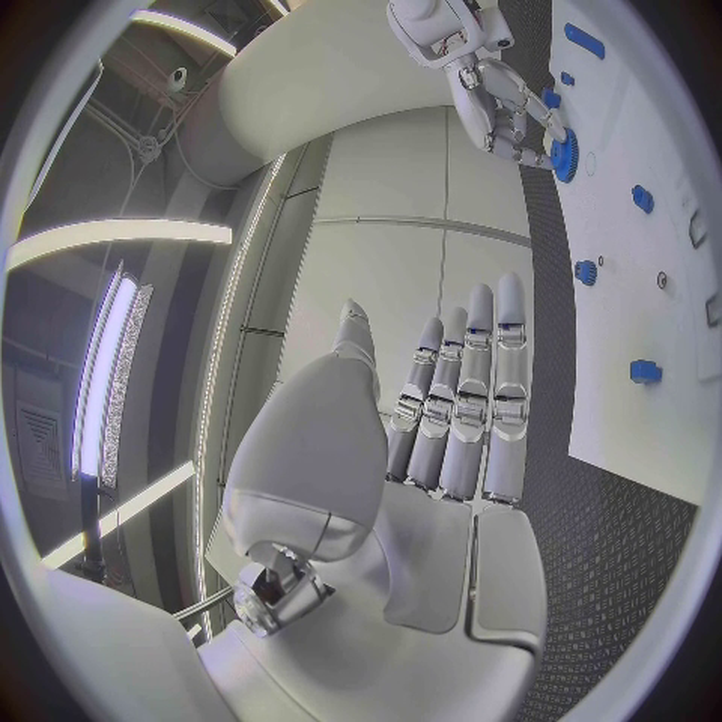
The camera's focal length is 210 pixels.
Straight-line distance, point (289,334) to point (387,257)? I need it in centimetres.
Estimated: 64.3 cm.
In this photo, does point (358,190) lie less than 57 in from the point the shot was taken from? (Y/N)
Y
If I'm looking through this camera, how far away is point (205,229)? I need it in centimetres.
It's about 104.8 cm away.
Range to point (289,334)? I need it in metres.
Somewhere near 1.137 m.
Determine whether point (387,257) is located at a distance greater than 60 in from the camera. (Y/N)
N
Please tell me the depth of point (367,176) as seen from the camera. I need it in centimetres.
104.0 cm from the camera.
